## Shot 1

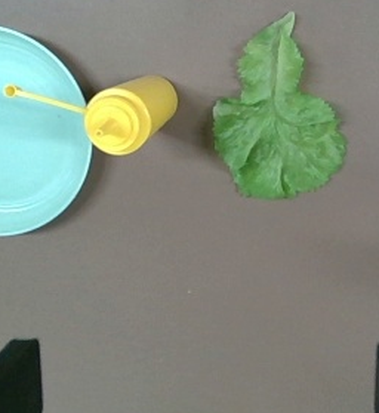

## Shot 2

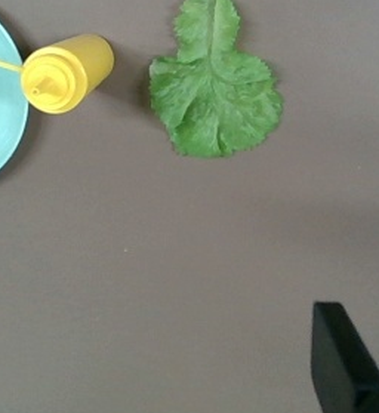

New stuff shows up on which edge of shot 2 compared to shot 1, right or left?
right
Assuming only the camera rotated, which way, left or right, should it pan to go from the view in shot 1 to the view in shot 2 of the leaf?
right
